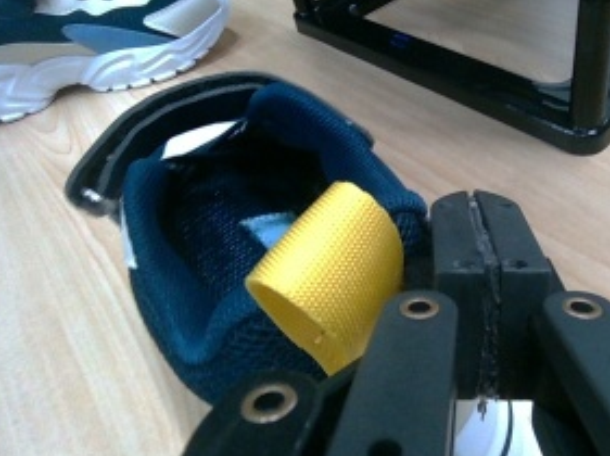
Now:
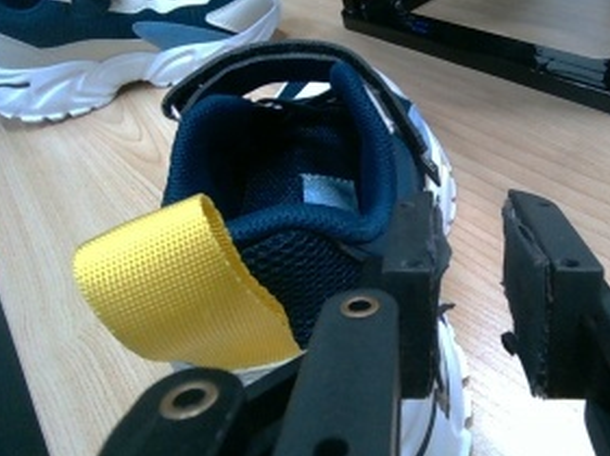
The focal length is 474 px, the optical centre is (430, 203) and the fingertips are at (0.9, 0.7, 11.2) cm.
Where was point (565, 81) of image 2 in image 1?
[511, 107]
